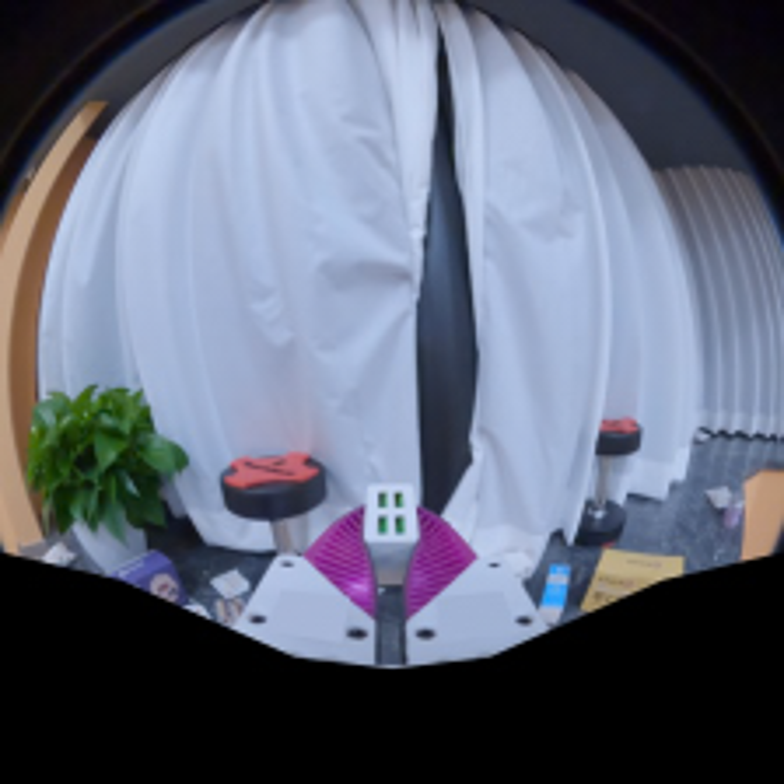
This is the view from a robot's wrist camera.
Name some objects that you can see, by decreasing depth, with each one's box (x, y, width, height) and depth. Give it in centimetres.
- red and black stool: [574, 416, 66, 130], 51.4 cm
- white curtain: [438, 4, 171, 570], 36.0 cm
- red and black stool: [220, 452, 106, 101], 35.7 cm
- blue and white box: [539, 564, 31, 62], 33.7 cm

